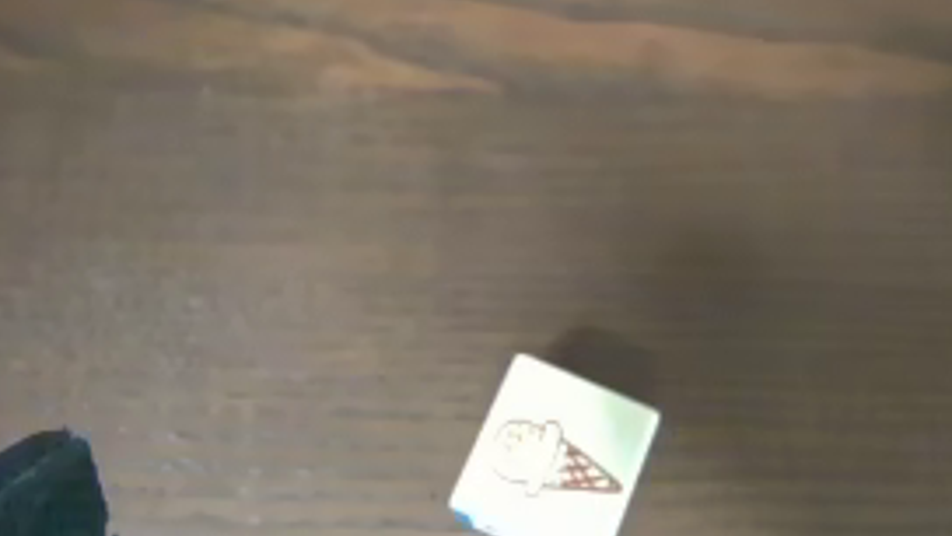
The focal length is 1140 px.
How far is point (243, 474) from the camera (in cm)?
22.9
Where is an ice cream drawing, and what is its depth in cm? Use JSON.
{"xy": [537, 460], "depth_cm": 20.7}
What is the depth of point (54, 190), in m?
0.250
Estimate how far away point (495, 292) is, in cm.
25.0
